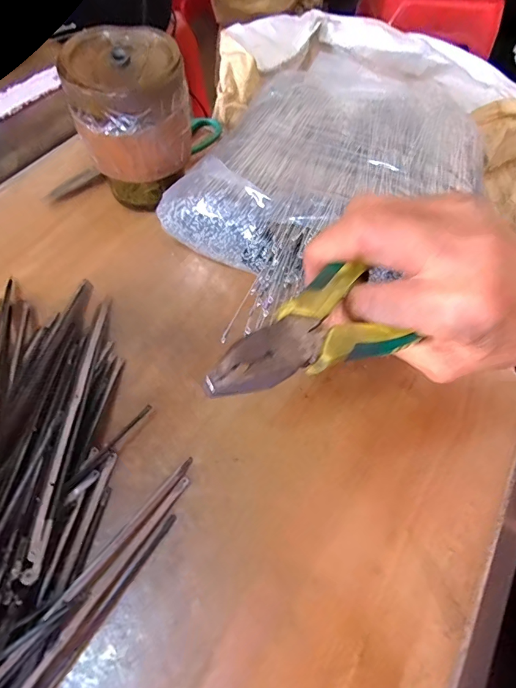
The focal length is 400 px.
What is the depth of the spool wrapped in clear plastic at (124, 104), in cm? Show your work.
Edge pixels: (123, 26), (123, 182)
True size ≈ 12.0 cm
Size in the image = 182 - 26 = 156 px
Depth = focal length · true size / size in the image = 400 · 12.0 / 156 = 30.8 cm
